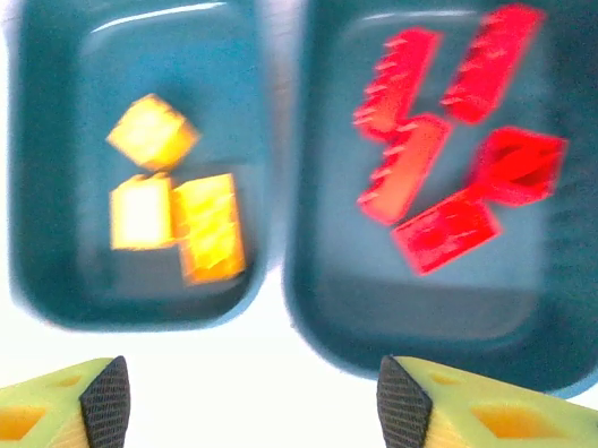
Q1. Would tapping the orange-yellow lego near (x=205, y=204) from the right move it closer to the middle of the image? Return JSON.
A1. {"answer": "no"}

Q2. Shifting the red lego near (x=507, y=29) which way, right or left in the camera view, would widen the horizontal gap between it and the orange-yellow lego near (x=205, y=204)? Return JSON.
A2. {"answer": "right"}

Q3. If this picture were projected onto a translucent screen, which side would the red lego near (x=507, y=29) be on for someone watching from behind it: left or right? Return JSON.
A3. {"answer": "left"}

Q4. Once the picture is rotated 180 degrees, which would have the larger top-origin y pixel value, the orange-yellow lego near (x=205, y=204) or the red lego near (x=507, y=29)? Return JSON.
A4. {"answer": "the red lego"}

